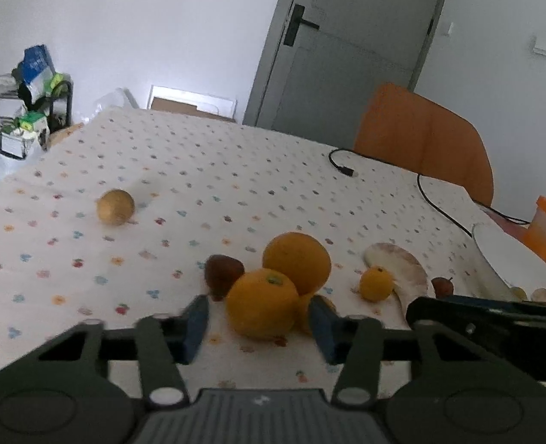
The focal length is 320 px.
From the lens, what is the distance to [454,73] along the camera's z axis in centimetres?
129.5

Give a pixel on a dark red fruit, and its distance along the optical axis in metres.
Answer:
[221, 272], 0.180 metres

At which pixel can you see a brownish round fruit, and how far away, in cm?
(115, 206), 20.0 cm

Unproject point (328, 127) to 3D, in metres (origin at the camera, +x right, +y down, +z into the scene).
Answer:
(0.316, -0.533, 1.731)

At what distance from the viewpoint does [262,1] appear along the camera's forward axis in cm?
133.8

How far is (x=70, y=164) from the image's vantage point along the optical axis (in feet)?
0.849

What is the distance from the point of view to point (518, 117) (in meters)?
0.921

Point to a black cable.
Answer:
(447,215)

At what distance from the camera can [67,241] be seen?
18.1cm

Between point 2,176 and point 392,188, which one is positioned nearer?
point 392,188

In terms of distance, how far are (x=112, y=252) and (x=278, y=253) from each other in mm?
107

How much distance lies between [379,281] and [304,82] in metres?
1.578

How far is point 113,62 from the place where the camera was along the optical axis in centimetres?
139.5

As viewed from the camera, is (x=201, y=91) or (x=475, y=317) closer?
(x=475, y=317)

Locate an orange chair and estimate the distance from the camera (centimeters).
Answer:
(423, 137), 77.1 centimeters

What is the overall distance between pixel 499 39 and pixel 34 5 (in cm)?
238.1

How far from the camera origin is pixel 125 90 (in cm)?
149.1

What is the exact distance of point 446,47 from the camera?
135.7 centimetres

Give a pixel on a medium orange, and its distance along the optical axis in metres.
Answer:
[261, 302], 0.156 metres

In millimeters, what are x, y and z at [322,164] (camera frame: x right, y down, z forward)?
(71, -81, 447)

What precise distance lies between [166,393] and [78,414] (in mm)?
21

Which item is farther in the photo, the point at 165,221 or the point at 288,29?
the point at 288,29

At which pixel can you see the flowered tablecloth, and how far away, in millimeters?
(221, 180), 314 millimeters
